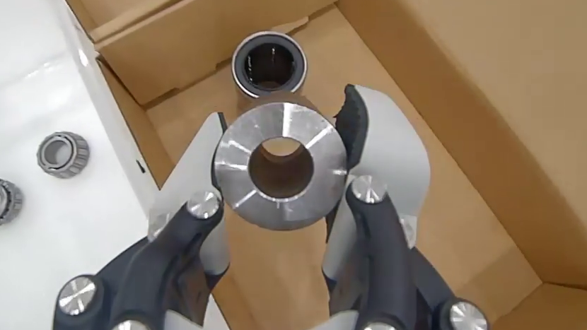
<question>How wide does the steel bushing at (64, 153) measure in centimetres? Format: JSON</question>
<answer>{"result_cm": 4.0}</answer>
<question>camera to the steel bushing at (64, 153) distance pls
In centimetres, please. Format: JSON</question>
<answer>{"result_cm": 27.7}</answer>
